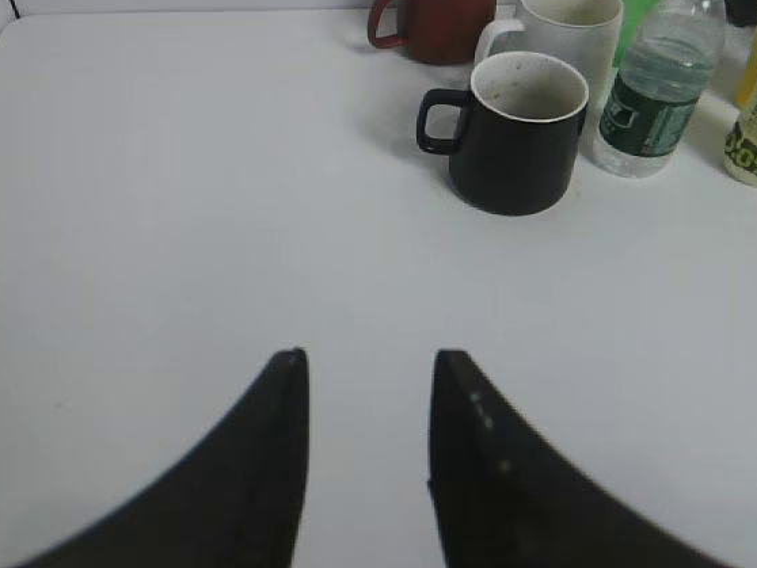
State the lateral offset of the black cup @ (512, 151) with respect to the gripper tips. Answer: It's 10.0 cm to the right.
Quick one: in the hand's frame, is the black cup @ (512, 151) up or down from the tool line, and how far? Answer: It's 4.1 cm down.
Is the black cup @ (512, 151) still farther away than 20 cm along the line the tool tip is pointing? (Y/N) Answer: Y
